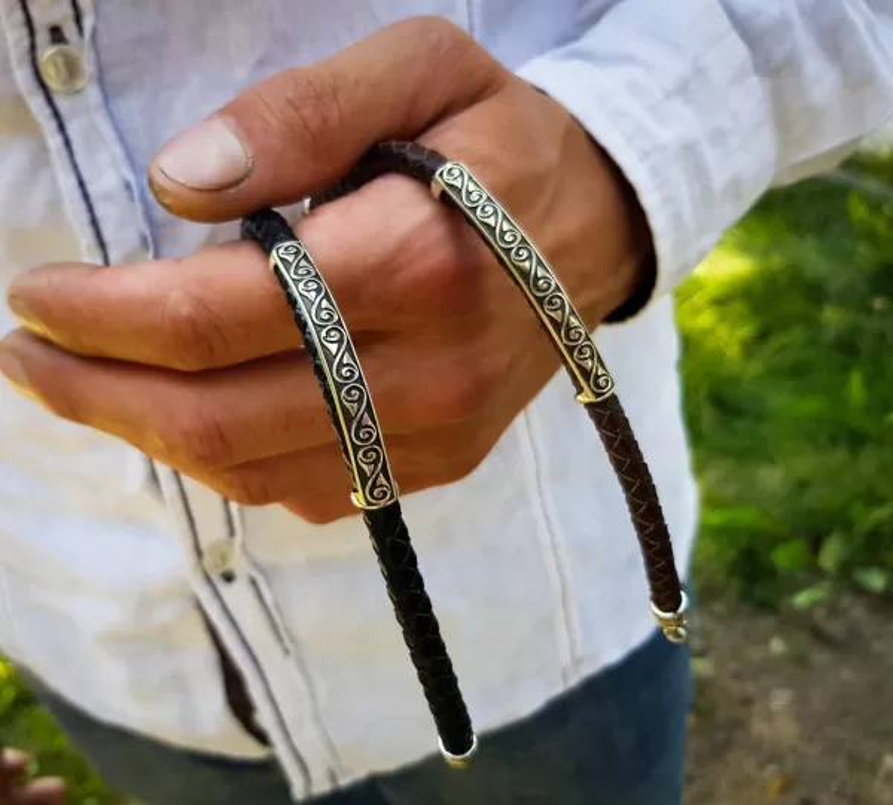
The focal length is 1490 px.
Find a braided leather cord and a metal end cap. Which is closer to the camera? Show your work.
Braided leather cord: pixel (386, 540), depth ≈ 26.2 cm
Metal end cap: pixel (673, 621), depth ≈ 29.7 cm
Compare the depths: 26.2 < 29.7
Closer to the camera: braided leather cord
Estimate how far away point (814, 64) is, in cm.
34.2
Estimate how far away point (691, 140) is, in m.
0.333
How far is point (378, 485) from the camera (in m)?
0.258
